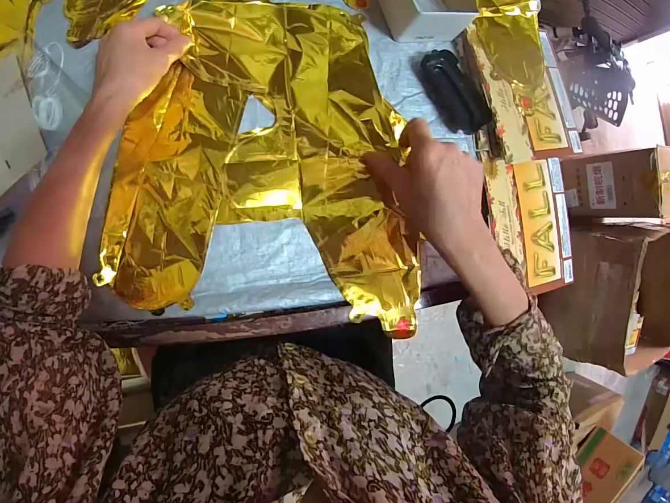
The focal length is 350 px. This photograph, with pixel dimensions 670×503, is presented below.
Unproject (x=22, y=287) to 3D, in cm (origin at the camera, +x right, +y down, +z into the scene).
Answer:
(-24.0, 3.2, 19.2)

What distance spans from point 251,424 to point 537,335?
0.288 meters

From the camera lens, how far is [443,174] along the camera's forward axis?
29.2 centimetres

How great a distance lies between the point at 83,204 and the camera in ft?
0.815

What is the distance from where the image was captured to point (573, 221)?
1.385 metres

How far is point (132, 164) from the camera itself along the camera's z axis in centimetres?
32.8

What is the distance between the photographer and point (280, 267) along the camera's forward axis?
0.373 metres

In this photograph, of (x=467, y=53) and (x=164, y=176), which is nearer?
(x=164, y=176)

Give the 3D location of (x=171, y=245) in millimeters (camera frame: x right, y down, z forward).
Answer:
(-171, -6, 343)

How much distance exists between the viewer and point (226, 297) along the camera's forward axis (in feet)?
1.168

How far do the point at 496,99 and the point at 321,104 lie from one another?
231 mm

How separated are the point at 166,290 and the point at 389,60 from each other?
0.375 metres

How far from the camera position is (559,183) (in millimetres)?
444

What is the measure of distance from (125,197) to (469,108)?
426 mm

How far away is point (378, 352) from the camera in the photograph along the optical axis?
590 millimetres

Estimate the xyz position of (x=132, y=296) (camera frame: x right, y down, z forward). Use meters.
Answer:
(-0.216, 0.051, 0.331)

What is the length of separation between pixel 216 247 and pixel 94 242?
0.141m

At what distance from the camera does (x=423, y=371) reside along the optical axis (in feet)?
4.165

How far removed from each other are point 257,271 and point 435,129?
0.274m
